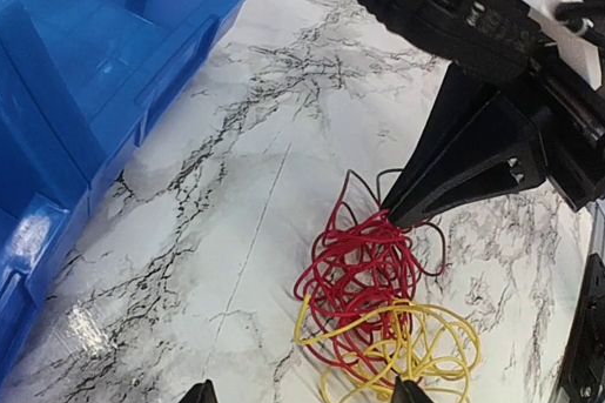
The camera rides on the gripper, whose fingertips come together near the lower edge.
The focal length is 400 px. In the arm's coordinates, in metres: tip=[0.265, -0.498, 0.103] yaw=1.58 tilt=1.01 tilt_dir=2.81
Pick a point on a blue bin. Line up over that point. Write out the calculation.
Blue bin: at (67, 18)
Going straight down, the gripper lands at: (215, 395)
Offset right in the image ≈ -0.122 m
Offset up in the image ≈ 0.200 m
Image right, in the arm's axes = (cos(yaw), sin(yaw)) = (cos(1.58), sin(1.58)) = (-0.009, 1.000)
Image up, in the arm's axes = (-sin(yaw), cos(yaw)) = (-1.000, -0.009)
Move = offset right * image right + offset up * image up = -0.122 * (-0.009, 1.000) + 0.200 * (-1.000, -0.009) = (-0.199, -0.124) m
Goal = tip + move = (0.265, -0.498) + (-0.199, -0.124) = (0.066, -0.622) m
Length of the move = sqrt((-0.199)^2 + (-0.124)^2) = 0.234 m
Lined up to begin with (within 0.02 m)? 0.234 >= 0.02, so no
